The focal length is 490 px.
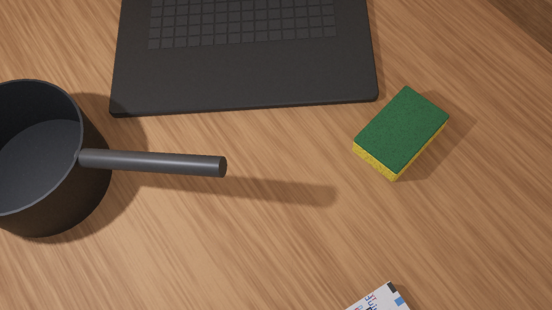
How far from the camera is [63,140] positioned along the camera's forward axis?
2.138 feet

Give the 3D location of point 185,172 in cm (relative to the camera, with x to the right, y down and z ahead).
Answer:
(-9.2, 1.8, 50.3)

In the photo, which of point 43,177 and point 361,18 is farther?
point 361,18

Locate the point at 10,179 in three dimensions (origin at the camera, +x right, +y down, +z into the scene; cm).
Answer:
(-33.9, 3.1, 63.3)

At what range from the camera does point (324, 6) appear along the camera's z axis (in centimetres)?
70.2

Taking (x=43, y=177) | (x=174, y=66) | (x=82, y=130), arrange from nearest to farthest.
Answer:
(x=82, y=130) → (x=43, y=177) → (x=174, y=66)

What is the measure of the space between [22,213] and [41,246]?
0.091 m

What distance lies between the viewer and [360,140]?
59.1 centimetres

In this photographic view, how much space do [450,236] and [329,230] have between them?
5.48 inches

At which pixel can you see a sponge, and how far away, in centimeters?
[399,133], 59.2 centimeters

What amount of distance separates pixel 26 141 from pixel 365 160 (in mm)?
443

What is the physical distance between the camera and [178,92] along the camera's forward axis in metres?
0.661

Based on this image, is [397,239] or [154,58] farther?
[154,58]

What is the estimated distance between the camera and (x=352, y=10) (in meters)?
0.697

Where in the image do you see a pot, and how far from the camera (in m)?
[49,154], 0.645 m

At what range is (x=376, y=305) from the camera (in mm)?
529

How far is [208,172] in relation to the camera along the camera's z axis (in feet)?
1.621

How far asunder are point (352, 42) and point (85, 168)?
379 millimetres

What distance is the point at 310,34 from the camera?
26.94 inches
